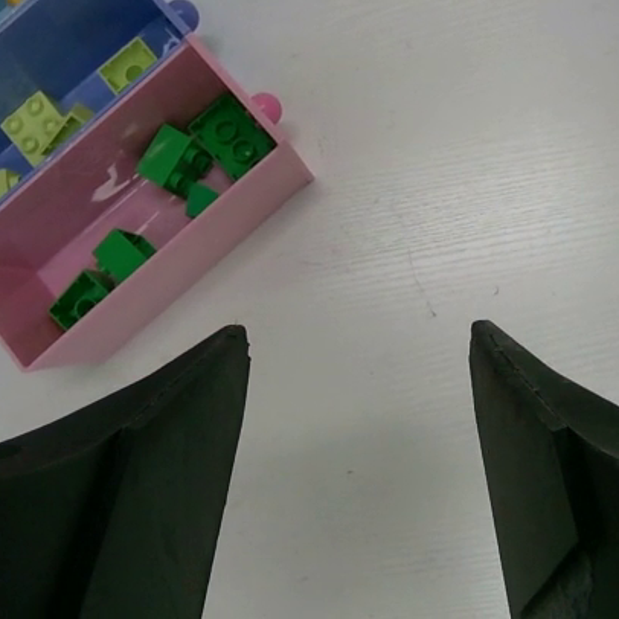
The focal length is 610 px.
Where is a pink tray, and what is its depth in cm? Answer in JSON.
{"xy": [35, 241], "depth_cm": 33.4}
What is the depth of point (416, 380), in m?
0.338
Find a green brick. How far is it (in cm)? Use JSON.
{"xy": [127, 66], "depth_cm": 34.3}
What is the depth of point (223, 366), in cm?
12.5
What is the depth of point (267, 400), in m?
0.344
